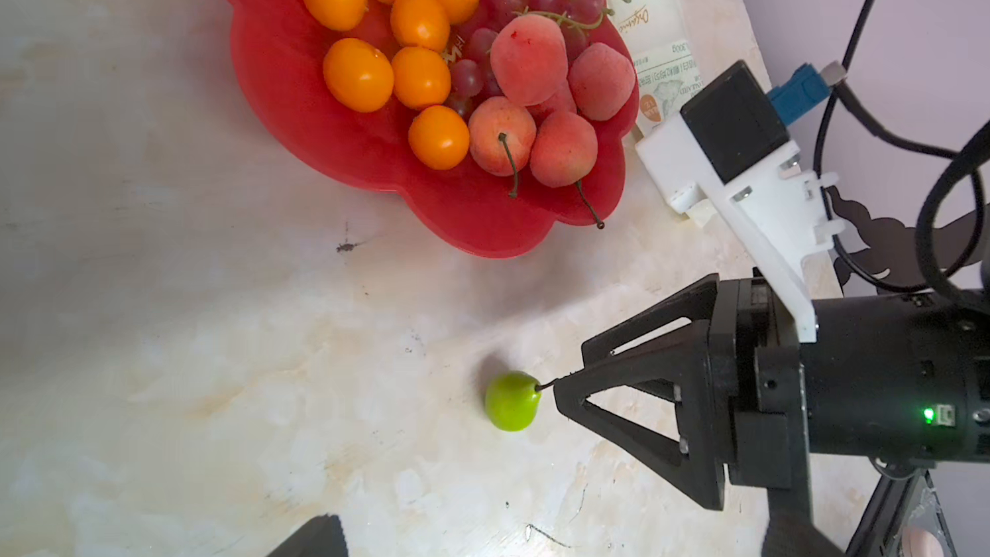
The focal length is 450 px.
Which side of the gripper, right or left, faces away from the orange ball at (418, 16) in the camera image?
right

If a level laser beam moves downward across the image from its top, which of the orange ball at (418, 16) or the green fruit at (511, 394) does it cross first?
the orange ball

